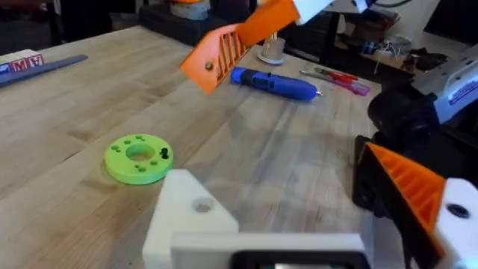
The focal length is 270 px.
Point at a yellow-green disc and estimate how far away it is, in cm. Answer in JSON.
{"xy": [138, 155], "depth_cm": 39.6}
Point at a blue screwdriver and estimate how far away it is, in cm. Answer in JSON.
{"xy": [293, 88], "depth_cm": 63.3}
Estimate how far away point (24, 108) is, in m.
0.438
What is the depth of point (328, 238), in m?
0.087
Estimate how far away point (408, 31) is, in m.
2.183
